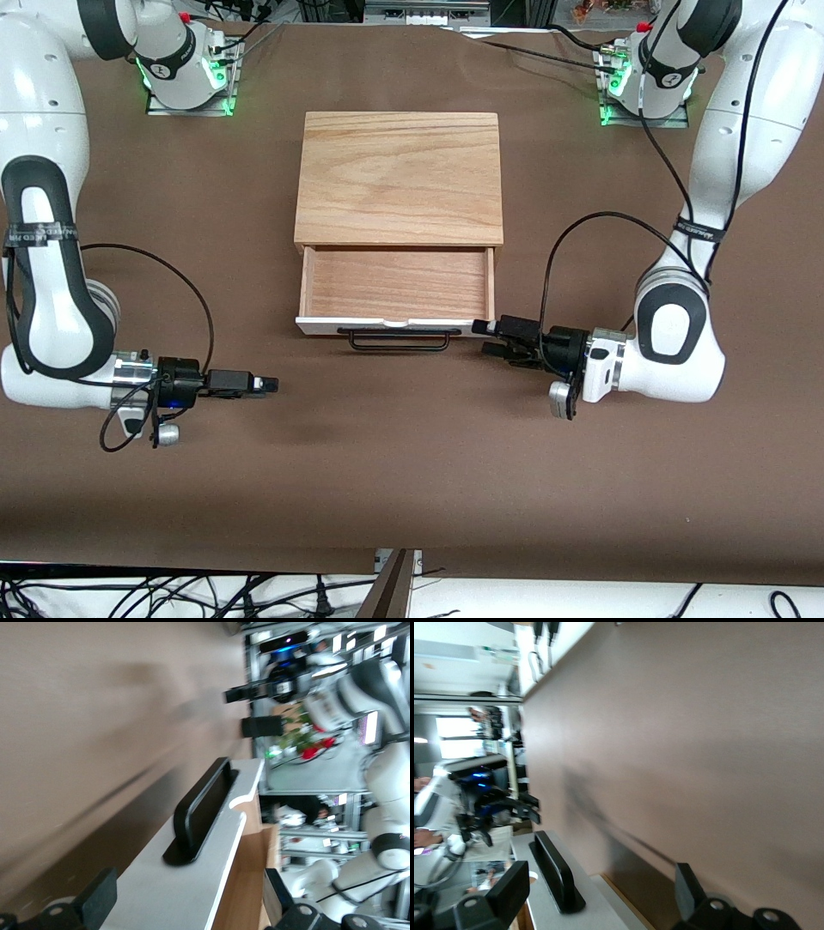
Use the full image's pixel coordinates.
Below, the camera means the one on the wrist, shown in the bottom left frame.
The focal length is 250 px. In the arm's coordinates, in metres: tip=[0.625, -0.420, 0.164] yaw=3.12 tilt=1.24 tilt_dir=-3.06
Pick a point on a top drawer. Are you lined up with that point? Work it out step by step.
Top drawer: pixel (193, 879)
Where the gripper would land, going straight down: (14, 852)
Error right in the picture ≈ 0.024 m
Error up in the picture ≈ -0.014 m
Picture right, in the arm's axes = (cos(yaw), sin(yaw)) = (cos(3.12), sin(3.12)) = (-1.000, 0.022)
Picture up, in the arm's axes = (-sin(yaw), cos(yaw)) = (-0.022, -1.000)
Move = error right × picture right + error up × picture up = 0.024 × (-1.000, 0.022) + (-0.014) × (-0.022, -1.000) = (-0.024, 0.015) m
New position = tip + move = (0.625, -0.420) + (-0.024, 0.015) = (0.601, -0.405) m
Length of the move = √((-0.024)² + 0.015²) = 0.028 m
Lined up (within 0.02 m)? 0.028 ≥ 0.02, so no
